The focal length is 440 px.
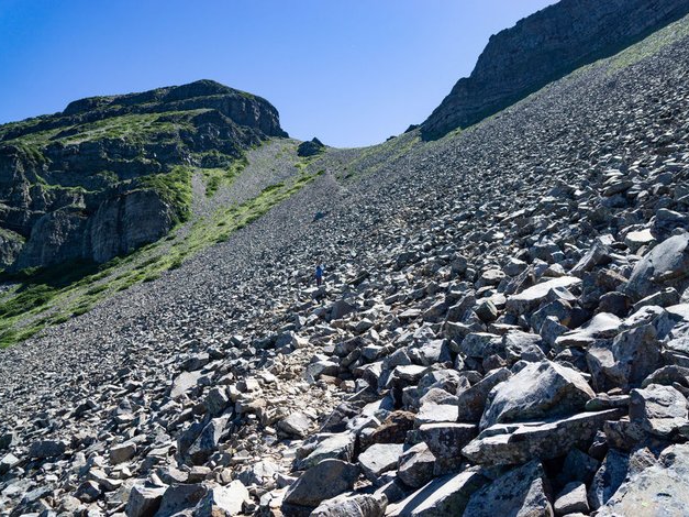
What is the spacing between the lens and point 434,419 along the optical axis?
4.59 meters

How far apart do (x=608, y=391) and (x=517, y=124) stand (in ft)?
124

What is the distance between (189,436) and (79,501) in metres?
1.83

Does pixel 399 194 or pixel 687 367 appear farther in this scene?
pixel 399 194

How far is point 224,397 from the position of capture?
28.2 feet

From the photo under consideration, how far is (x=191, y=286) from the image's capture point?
31641 millimetres

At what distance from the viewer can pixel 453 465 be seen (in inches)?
160

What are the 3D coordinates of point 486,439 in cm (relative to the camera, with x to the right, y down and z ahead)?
(118, 150, 360)

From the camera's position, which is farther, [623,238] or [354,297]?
[354,297]

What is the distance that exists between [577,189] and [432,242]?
4840 millimetres

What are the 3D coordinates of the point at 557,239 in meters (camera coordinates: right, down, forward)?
(4.78, -0.43, 9.66)

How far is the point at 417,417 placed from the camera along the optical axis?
4801 mm

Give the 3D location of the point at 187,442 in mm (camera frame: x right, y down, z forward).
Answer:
(-2833, 3326, 8040)

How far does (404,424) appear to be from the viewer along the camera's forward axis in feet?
17.5

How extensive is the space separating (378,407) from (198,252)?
4764 centimetres

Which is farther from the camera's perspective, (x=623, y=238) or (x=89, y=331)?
(x=89, y=331)

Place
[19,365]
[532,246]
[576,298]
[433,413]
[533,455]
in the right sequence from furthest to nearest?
[19,365]
[532,246]
[576,298]
[433,413]
[533,455]

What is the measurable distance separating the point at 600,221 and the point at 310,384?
289 inches

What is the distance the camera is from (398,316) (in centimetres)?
1005

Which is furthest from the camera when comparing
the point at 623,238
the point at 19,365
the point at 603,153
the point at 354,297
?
the point at 19,365

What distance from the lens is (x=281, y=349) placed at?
1071 cm

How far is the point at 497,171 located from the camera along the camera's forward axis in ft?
77.1

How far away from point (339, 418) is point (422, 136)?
68.7 m
